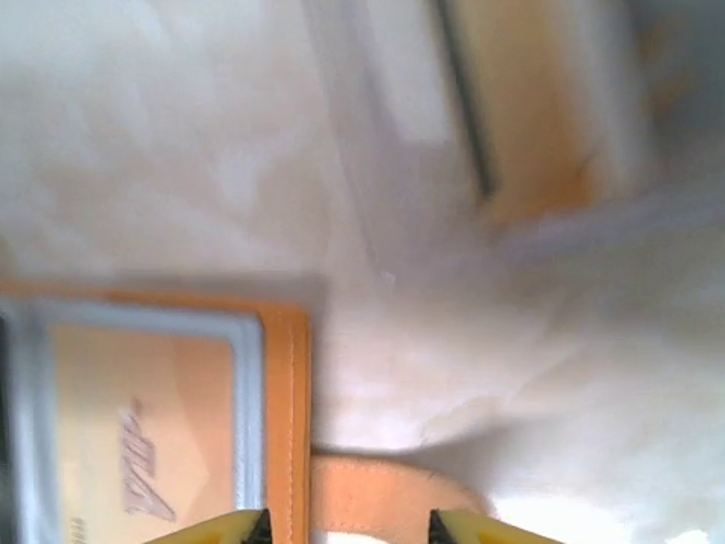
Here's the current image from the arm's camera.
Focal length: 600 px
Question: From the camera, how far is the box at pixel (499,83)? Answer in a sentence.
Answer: From where the picture was taken, the box at pixel (499,83) is about 5.3 inches away.

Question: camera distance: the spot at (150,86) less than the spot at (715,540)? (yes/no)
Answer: No

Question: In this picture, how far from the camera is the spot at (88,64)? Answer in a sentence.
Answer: Along the camera's viewing axis, the spot at (88,64) is 6.2 inches out.

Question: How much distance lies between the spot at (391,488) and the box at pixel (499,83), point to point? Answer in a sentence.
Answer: The spot at (391,488) and the box at pixel (499,83) are 3.9 inches apart.

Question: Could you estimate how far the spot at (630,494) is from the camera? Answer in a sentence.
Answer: The spot at (630,494) sits 5.3 inches from the camera.

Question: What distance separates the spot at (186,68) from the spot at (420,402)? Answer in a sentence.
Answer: The distance of the spot at (186,68) from the spot at (420,402) is about 4.0 inches.

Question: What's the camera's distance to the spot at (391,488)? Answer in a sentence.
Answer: The spot at (391,488) is at a depth of 5.8 inches.

